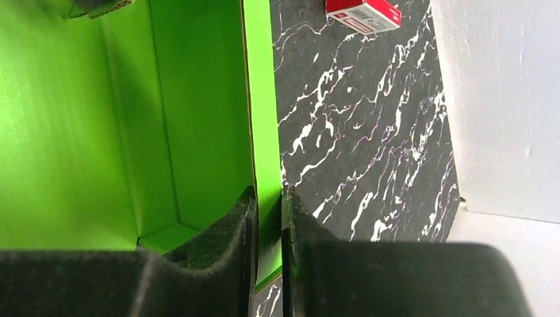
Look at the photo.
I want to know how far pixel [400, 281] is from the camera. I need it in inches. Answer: Looks like 1.2 in.
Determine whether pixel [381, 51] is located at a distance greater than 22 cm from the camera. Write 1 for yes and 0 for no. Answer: 1
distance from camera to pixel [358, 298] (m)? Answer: About 0.030 m from the camera.
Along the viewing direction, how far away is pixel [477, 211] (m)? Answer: Pixel [477, 211] sits about 0.694 m away.
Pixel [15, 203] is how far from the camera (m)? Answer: About 0.135 m from the camera.
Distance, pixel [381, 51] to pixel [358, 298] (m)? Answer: roughly 0.377 m
